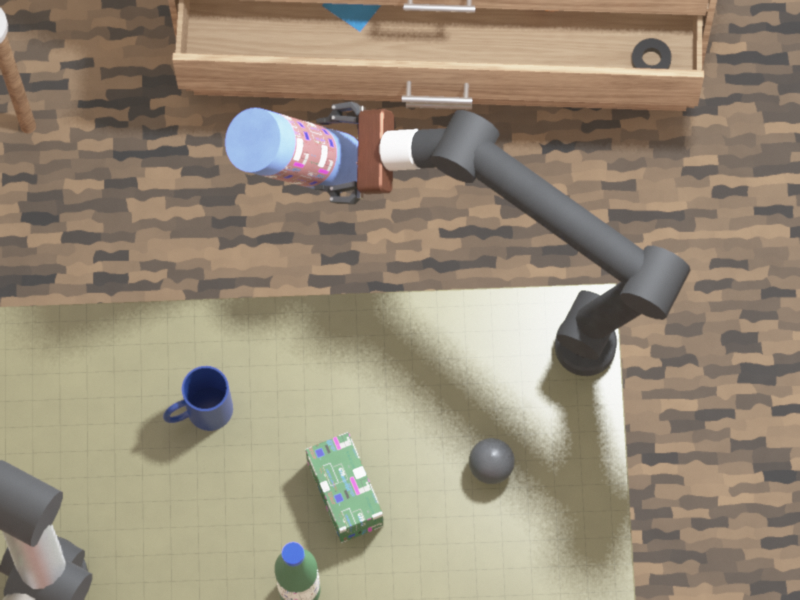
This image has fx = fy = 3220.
At what distance from the camera does the ball located at (491, 461) appear (cm)? Just the number.
462
Need the farther of the bottle located at (297, 574) and the surface at (454, 82) from the camera.
surface at (454, 82)
checking depth order, the surface at (342, 126) or the surface at (429, 147) nearer the camera?
surface at (429, 147)
Please report the distance between the lens and the box located at (344, 487). Report lengths in cm. Just the number.
460
Is it more than 810 cm from the camera to the surface at (570, 270)? True or false?
false
Give me the range from the camera to the surface at (474, 569). Report lengths in cm. Just the number.
464
Which of the surface at (20, 241) or the surface at (532, 193) is the shorter distance from the camera?
surface at (532, 193)
